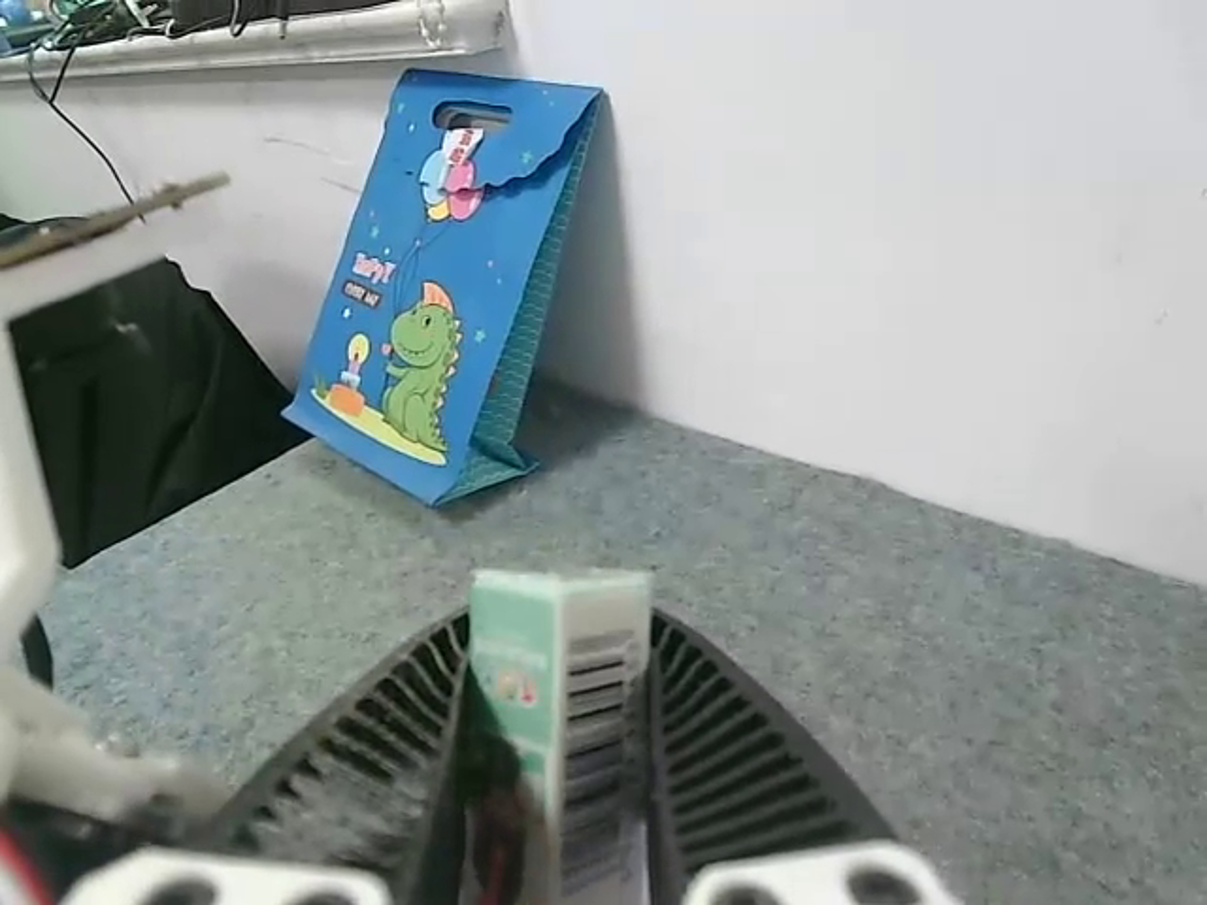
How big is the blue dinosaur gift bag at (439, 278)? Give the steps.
True span: about 27.8 cm
Edge pixels: (401, 490), (476, 76)
Span in pixels = sqrt((476 - 401)^2 + (490 - 76)^2) = 421 px
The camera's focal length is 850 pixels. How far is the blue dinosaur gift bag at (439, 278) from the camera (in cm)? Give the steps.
Distance from the camera = focal length * true span / span in pixels = 850 * 27.8 / 421 = 56.1 cm
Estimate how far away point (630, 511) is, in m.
0.522
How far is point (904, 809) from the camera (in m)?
0.327
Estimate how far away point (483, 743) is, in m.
0.107
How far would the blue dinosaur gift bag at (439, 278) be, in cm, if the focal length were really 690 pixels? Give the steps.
Distance from the camera = focal length * true span / span in pixels = 690 * 27.8 / 421 = 45.6 cm
